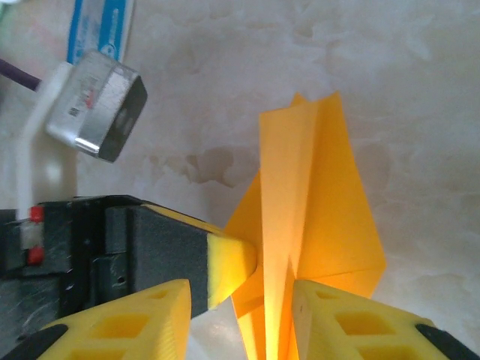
Figure out whether the paper located at (328, 214) lies left or right of the hand.

right

Forward distance along the gripper's pointing direction, fingertips to the paper located at (328, 214)?

~2.6 inches

